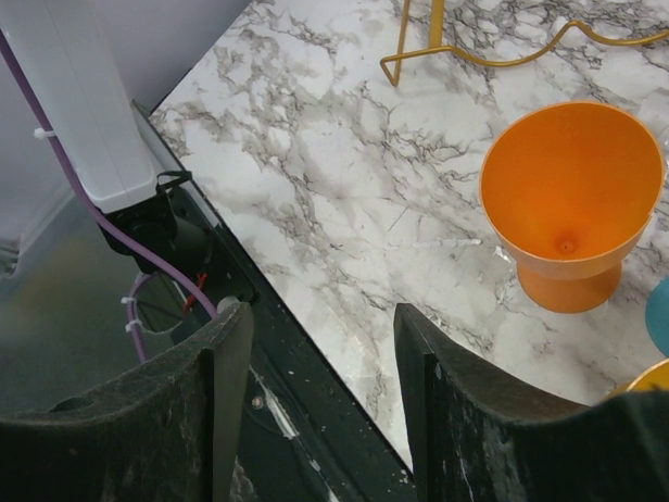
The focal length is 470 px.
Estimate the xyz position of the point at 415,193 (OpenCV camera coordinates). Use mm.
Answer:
(76, -54, 444)

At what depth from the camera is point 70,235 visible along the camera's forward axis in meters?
0.66

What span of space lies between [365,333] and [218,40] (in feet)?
1.50

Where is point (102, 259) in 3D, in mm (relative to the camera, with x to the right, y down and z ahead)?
(-300, 11, 612)

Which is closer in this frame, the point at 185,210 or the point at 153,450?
the point at 153,450

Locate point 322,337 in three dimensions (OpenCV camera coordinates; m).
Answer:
(-0.012, 0.081, 0.444)

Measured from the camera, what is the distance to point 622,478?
0.03 meters

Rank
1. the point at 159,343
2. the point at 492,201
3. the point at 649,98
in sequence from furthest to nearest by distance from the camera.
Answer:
the point at 159,343 → the point at 649,98 → the point at 492,201

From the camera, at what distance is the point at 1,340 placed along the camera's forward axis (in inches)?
25.96

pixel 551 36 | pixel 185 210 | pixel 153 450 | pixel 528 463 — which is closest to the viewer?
pixel 528 463

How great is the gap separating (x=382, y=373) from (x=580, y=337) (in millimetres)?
160

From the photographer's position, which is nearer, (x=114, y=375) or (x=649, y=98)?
(x=649, y=98)

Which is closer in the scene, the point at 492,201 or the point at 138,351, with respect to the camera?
the point at 492,201

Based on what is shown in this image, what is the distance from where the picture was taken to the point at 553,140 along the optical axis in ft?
0.83

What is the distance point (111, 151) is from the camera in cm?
36.6

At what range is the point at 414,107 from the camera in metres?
0.47

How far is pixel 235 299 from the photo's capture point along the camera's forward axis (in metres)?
0.50

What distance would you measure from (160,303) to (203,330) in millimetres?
460

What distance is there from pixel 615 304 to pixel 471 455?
1.121ft

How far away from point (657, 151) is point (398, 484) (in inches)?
11.88

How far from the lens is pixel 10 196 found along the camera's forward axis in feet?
2.19

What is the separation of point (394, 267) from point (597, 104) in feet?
0.77

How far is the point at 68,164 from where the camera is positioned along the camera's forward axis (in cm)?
36.6
